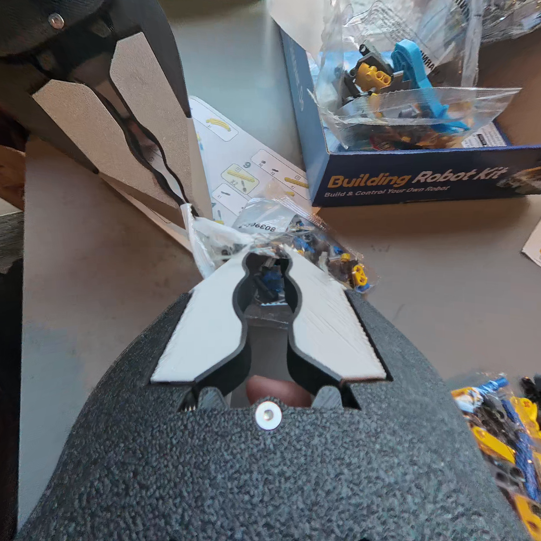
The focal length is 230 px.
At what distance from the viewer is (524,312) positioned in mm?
181

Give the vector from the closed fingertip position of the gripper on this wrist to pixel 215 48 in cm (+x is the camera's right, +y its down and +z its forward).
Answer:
(-6.5, -25.0, 11.7)

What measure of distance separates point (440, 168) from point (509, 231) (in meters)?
0.108

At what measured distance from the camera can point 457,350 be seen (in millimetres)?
169

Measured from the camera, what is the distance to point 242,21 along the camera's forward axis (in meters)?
0.290

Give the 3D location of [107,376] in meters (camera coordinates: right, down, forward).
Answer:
(-0.045, 0.030, 0.063)

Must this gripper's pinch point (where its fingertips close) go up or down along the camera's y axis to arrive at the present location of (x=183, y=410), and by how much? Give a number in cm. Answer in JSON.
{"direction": "down", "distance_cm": 4.9}

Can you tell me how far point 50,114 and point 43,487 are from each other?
8.06 inches

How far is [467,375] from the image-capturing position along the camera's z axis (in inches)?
6.43

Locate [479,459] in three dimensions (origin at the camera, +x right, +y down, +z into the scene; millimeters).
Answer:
(45, 40, 48)

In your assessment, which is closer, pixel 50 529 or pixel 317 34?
pixel 50 529

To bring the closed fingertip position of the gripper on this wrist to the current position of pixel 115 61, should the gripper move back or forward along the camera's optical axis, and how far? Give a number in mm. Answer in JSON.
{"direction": "back", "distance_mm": 41}

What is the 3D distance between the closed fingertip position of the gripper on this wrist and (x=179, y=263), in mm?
78

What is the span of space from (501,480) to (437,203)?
7.87 inches

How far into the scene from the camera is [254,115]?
0.237 metres

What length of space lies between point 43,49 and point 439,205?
0.942 ft

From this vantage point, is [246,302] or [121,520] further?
[246,302]

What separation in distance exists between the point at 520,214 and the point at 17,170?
3.744 feet

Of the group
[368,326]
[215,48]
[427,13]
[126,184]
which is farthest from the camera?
[215,48]

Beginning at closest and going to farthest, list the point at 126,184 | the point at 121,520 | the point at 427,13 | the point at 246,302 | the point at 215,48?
the point at 121,520
the point at 246,302
the point at 126,184
the point at 427,13
the point at 215,48

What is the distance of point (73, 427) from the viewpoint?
141 mm

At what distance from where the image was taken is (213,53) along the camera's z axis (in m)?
0.267

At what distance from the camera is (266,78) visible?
25.7 centimetres

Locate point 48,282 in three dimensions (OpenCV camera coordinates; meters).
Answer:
(-0.166, 0.009, 0.170)

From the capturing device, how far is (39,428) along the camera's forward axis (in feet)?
0.460

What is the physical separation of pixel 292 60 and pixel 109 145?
0.688 feet

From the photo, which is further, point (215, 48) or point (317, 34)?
point (215, 48)
